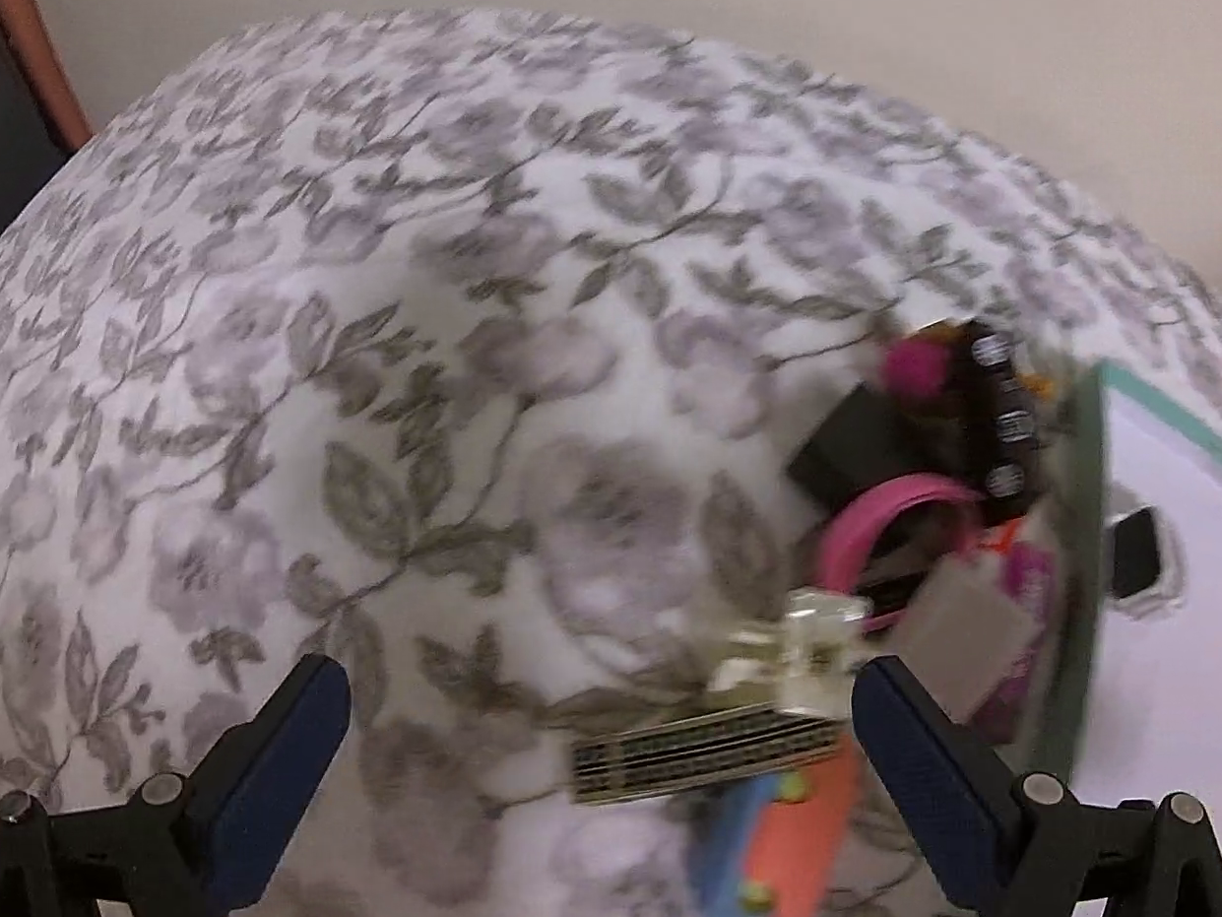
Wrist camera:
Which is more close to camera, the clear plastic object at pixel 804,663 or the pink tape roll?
the clear plastic object
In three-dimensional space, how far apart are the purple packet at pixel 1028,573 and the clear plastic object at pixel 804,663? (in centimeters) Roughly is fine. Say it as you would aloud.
twelve centimetres
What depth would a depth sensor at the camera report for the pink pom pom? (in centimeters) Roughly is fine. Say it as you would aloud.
twenty-one centimetres
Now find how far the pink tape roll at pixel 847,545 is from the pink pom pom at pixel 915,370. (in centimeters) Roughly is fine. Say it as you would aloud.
eight centimetres
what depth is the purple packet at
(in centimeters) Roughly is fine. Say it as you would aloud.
nineteen centimetres
